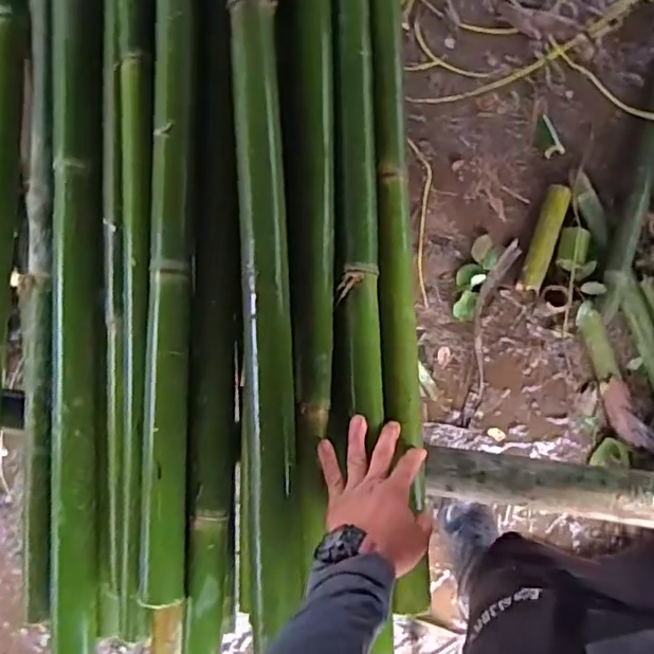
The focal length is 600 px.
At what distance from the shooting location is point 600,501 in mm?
687

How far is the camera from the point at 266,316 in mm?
642

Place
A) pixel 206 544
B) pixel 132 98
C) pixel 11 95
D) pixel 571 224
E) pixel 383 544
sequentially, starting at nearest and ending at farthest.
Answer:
pixel 383 544 → pixel 206 544 → pixel 132 98 → pixel 11 95 → pixel 571 224

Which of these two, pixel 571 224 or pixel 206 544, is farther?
pixel 571 224

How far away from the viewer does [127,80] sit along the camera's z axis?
720 millimetres

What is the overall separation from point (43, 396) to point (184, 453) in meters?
0.21

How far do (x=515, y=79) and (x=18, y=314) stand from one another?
1091 mm

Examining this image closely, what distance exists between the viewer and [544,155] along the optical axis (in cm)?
128.2

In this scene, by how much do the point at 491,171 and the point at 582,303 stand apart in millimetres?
338

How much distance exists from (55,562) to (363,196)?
55.4 centimetres

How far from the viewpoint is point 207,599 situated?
0.65 m

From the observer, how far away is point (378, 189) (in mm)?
713

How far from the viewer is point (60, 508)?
0.70 metres

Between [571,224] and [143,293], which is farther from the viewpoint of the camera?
[571,224]

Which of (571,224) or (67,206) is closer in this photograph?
(67,206)

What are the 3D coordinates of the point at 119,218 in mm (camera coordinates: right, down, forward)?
(-247, -129, 715)

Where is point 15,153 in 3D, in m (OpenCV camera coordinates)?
(-0.421, -0.234, 0.811)

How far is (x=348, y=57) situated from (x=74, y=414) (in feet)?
1.75

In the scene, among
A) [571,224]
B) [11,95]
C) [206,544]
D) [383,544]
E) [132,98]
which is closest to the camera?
[383,544]

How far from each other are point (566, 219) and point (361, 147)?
69.7 centimetres

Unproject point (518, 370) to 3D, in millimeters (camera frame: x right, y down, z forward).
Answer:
(405, 93, 1273)

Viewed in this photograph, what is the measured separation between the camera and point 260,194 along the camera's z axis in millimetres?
658

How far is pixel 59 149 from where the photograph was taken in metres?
0.74
